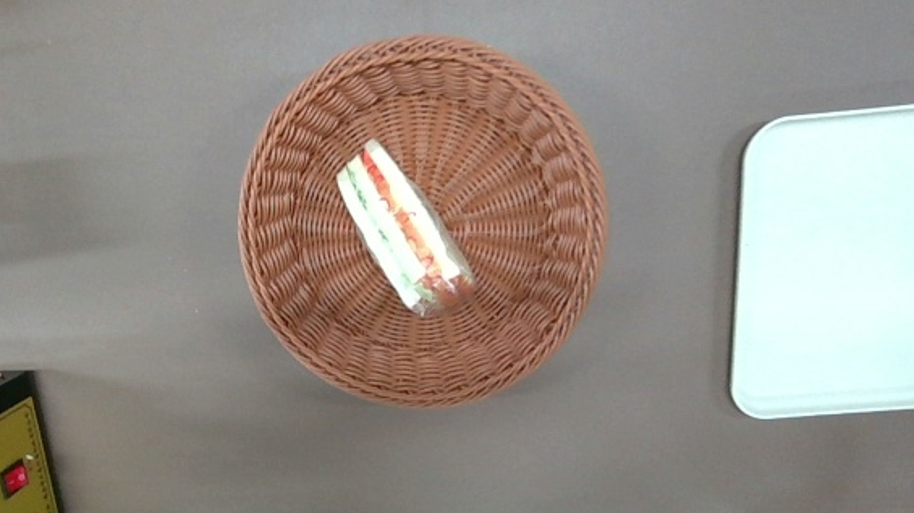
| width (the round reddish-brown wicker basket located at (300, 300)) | 11.5 in |
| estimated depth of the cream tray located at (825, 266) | 21.5 in |
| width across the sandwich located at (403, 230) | 2.1 in |
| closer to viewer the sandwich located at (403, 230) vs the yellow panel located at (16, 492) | The sandwich |
